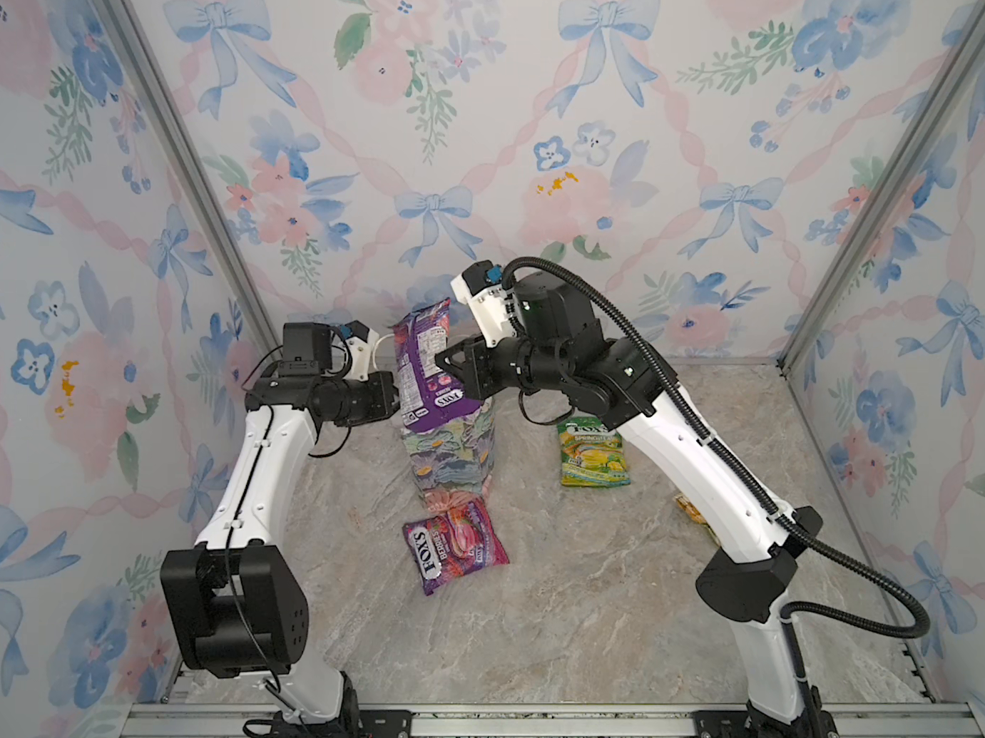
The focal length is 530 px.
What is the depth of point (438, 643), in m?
0.84
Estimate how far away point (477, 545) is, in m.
0.91
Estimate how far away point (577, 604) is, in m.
0.88
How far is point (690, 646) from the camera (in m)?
0.84
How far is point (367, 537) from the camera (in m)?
0.96
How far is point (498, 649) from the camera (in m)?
0.84
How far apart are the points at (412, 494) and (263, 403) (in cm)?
46.3
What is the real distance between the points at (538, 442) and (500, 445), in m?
0.08
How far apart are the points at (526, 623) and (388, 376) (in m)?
0.45
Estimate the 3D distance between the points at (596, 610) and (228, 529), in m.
0.61
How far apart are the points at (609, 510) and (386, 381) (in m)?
0.49
